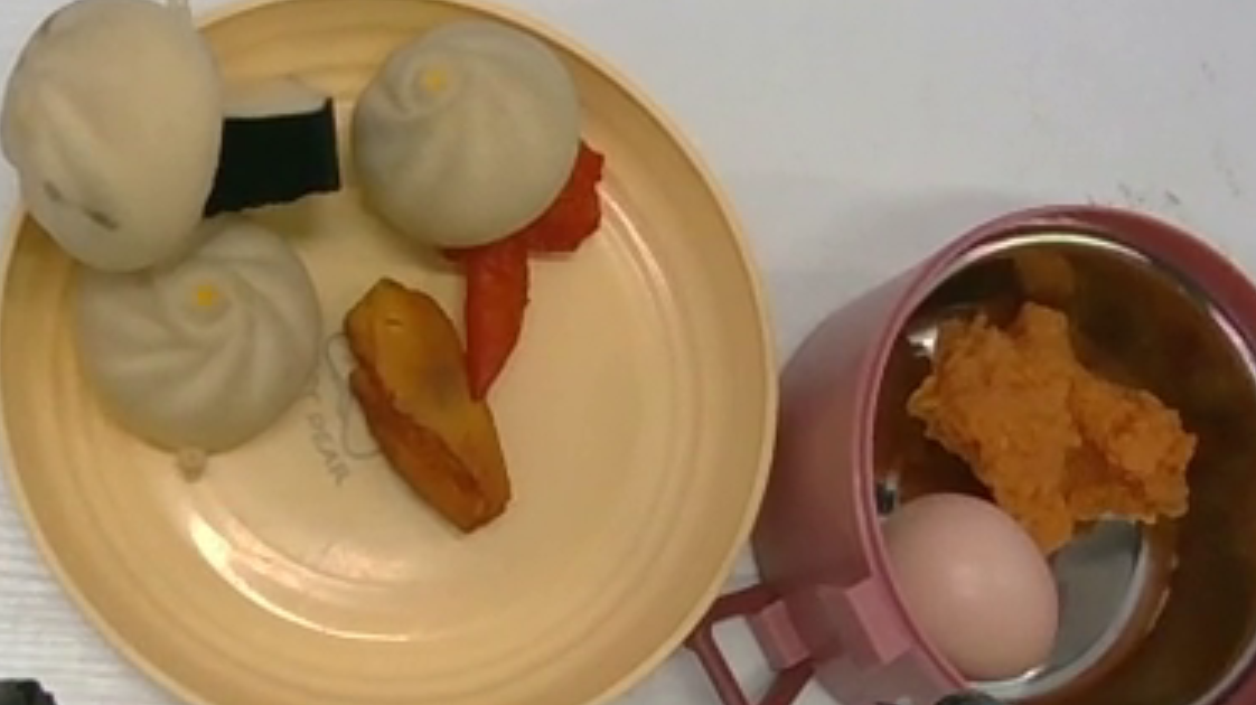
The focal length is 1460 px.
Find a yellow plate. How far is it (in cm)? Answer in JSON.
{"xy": [384, 636], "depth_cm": 37.8}
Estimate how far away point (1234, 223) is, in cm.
47.1
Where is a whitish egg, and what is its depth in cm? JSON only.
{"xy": [978, 592], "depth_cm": 38.0}
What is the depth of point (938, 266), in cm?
36.2
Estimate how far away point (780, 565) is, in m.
0.39
